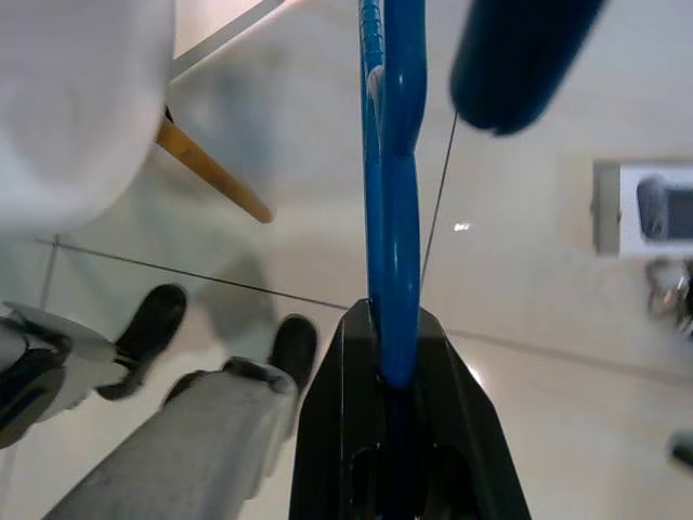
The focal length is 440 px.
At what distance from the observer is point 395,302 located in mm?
69

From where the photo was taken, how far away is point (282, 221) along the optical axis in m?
0.648

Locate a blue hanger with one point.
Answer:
[391, 207]

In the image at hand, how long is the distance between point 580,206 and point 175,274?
0.595 metres

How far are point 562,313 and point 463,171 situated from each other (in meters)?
0.244

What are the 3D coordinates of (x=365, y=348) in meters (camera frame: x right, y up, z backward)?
(0.003, -0.017, -0.079)

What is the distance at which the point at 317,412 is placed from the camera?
68 millimetres

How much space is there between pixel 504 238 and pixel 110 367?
1.779 ft

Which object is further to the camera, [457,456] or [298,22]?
[298,22]

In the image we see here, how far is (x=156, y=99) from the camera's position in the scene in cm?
27.7

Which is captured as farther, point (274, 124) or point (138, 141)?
point (274, 124)

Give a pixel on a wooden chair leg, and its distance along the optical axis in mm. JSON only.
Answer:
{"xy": [211, 173], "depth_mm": 496}

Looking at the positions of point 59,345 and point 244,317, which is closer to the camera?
point 59,345

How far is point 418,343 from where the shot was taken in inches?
3.06

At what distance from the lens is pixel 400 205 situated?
0.218 feet

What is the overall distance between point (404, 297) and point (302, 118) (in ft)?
2.011

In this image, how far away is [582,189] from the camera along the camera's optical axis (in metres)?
0.628

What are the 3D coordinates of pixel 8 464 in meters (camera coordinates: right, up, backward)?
(-0.508, -0.313, -0.655)

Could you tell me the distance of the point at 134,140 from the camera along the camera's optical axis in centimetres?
27.5
